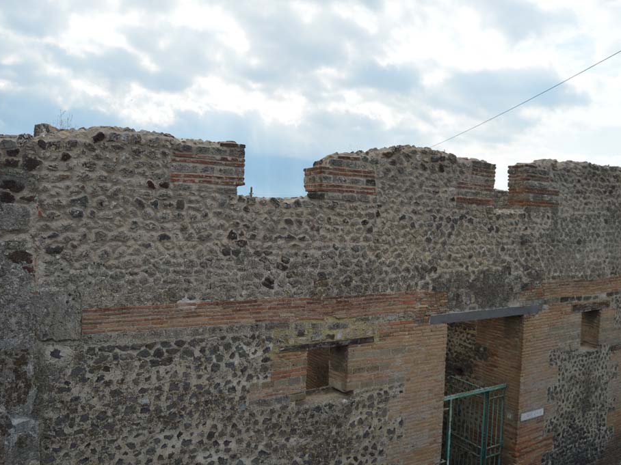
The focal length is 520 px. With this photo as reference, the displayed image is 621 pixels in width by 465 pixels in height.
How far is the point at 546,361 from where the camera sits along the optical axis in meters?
7.85

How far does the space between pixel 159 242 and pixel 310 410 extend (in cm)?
242

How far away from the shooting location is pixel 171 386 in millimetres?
4872

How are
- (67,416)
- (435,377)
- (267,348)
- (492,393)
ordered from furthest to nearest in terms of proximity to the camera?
1. (492,393)
2. (435,377)
3. (267,348)
4. (67,416)

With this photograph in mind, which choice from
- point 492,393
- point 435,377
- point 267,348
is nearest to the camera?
point 267,348

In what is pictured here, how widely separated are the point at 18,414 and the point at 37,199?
5.79 feet

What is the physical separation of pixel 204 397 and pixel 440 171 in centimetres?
387

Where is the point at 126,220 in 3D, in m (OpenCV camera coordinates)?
(-1.65, -0.11, 4.69)

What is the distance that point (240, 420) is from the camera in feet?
17.0

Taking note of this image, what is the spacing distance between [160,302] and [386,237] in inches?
106

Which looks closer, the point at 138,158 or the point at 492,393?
the point at 138,158

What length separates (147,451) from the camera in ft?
15.7

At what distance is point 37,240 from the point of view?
437cm

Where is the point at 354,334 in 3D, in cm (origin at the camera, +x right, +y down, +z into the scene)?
(50, 116, 588)

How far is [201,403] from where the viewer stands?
4.99m

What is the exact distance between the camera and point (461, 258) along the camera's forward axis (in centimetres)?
674

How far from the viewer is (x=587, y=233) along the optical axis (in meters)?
8.34

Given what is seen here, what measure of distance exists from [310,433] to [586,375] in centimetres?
542

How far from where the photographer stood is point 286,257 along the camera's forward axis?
213 inches

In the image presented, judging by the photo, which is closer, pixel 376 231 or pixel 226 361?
pixel 226 361

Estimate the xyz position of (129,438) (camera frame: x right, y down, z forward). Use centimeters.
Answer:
(-163, 186, 471)

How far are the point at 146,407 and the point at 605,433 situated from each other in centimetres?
809

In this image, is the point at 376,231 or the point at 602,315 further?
the point at 602,315
